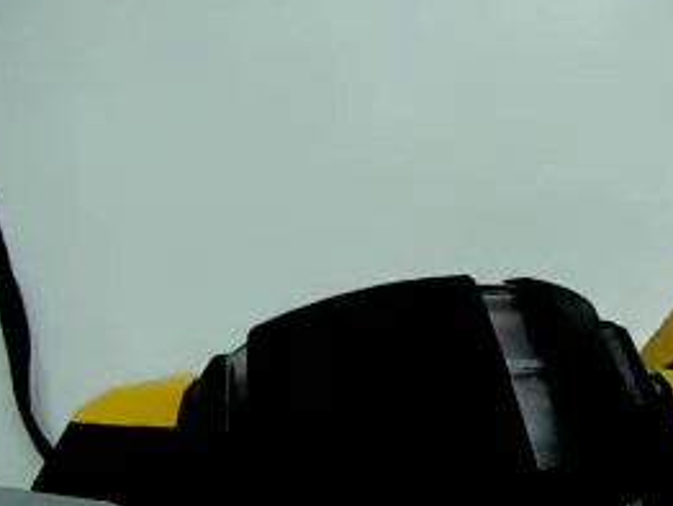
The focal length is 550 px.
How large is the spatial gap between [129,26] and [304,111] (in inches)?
5.32

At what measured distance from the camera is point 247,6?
1.034 ft

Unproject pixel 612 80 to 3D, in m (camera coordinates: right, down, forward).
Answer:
(0.172, -0.104, 0.296)

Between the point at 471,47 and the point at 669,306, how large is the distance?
19.7 cm

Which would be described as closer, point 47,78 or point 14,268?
point 14,268

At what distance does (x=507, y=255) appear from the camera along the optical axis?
20.4 centimetres

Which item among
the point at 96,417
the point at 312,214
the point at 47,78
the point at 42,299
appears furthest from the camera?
the point at 47,78

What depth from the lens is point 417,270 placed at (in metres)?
0.198

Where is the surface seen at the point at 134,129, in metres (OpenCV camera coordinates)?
(-0.094, -0.052, 0.234)

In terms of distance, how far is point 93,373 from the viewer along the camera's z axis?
6.29 inches

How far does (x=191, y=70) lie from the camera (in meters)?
0.267

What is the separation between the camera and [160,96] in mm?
251

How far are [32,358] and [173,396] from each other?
0.090m

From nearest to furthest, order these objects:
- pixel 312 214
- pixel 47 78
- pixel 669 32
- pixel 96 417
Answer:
pixel 96 417, pixel 312 214, pixel 47 78, pixel 669 32

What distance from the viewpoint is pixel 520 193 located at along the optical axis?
225 millimetres

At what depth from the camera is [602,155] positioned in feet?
0.809

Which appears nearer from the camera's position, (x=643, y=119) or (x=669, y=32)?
(x=643, y=119)

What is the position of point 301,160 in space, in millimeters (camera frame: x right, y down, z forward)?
(-15, -39, 231)

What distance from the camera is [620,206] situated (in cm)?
22.3

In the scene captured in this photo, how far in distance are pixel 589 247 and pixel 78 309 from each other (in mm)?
197

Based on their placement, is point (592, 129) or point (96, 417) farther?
point (592, 129)

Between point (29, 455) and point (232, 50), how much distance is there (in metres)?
0.228

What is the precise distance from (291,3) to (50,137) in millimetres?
178
